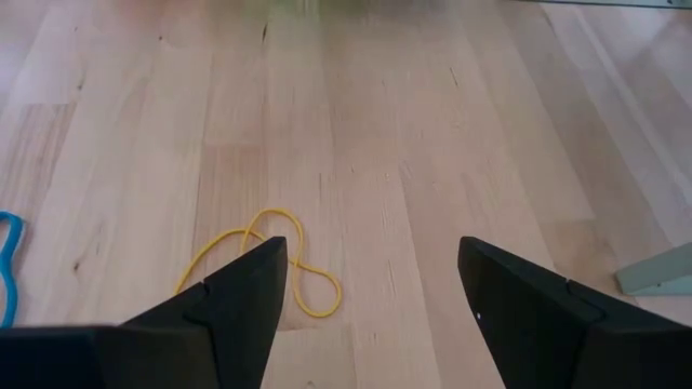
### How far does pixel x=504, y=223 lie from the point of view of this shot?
Pixel x=504, y=223 sits about 9.7 inches away.

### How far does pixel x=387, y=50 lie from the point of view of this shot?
Pixel x=387, y=50 sits about 12.5 inches away.

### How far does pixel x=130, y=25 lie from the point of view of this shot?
Pixel x=130, y=25 sits about 11.9 inches away.

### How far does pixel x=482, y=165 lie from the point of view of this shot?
Pixel x=482, y=165 sits about 10.5 inches away.

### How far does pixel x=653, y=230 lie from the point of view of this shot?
Pixel x=653, y=230 sits about 10.0 inches away.

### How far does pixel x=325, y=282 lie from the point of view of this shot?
Pixel x=325, y=282 sits about 8.5 inches away.

